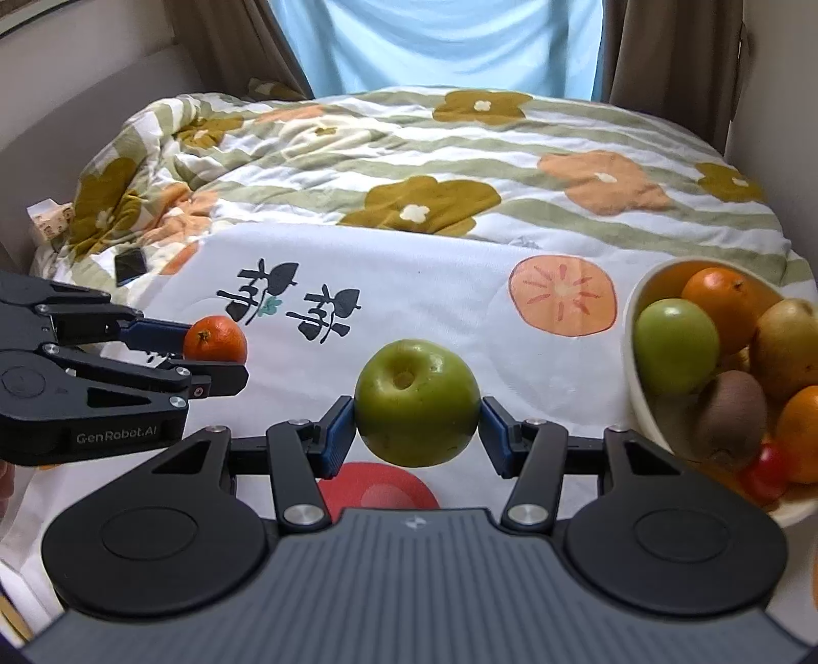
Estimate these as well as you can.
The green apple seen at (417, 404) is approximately 42 mm in width.
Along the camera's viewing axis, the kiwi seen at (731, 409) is 142 mm out.
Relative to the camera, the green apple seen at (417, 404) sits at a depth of 116 mm.
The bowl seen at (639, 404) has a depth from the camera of 161 mm.
